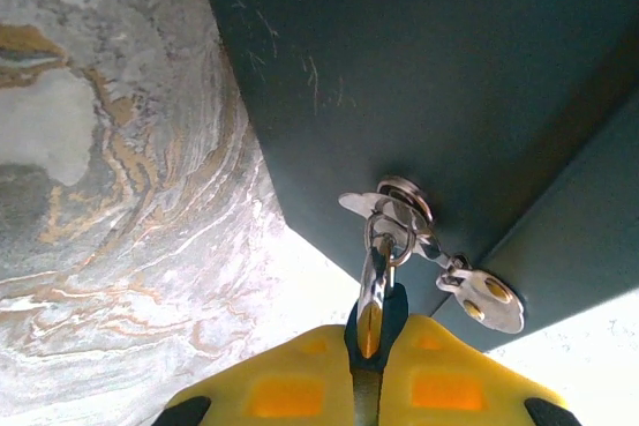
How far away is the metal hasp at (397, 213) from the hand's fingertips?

That's about 3.2 centimeters.

